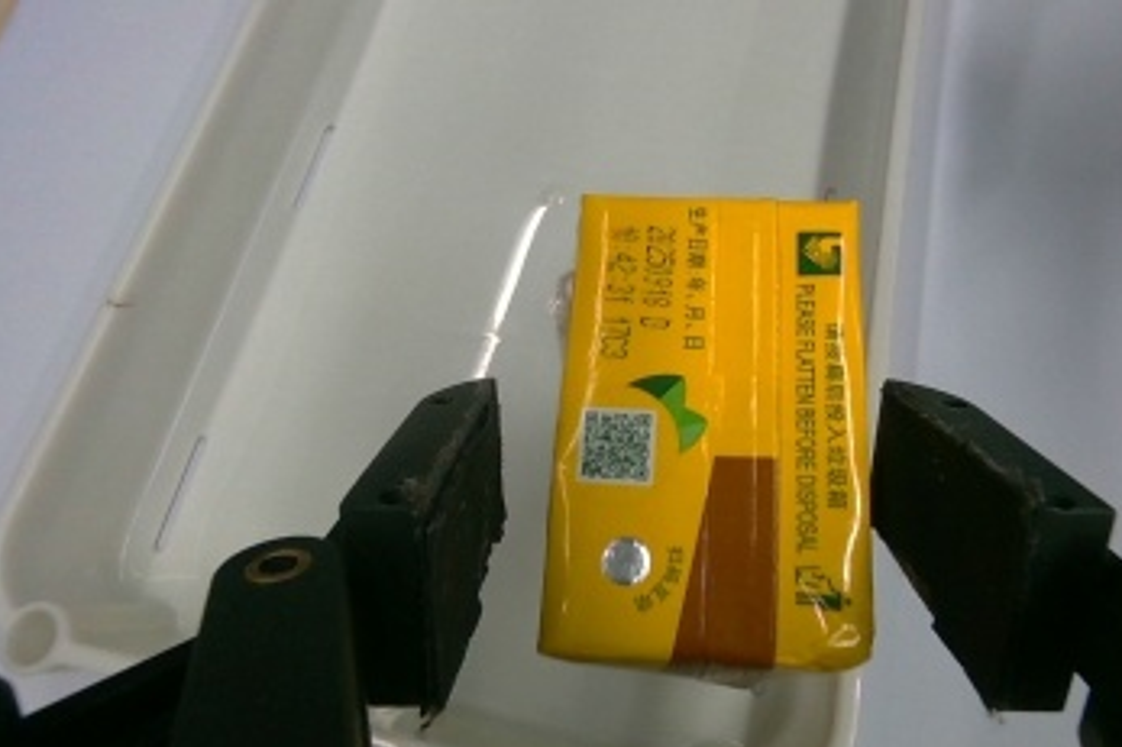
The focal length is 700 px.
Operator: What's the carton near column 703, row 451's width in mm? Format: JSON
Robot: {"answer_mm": 41}
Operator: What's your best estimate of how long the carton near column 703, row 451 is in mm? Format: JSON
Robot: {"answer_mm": 65}
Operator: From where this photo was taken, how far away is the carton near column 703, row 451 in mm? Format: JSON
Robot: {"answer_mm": 92}
